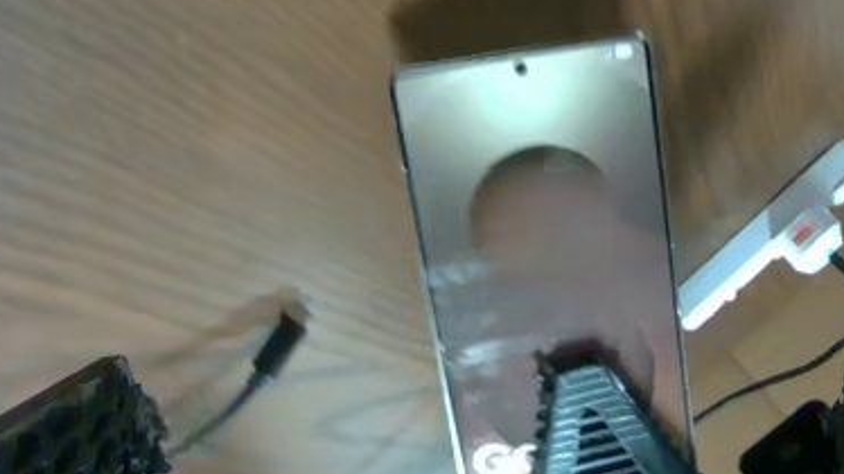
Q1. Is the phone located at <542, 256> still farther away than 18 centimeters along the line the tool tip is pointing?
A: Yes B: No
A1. B

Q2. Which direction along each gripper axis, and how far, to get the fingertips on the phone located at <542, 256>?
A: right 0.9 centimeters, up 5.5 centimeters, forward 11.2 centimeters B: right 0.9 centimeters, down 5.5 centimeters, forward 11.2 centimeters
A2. B

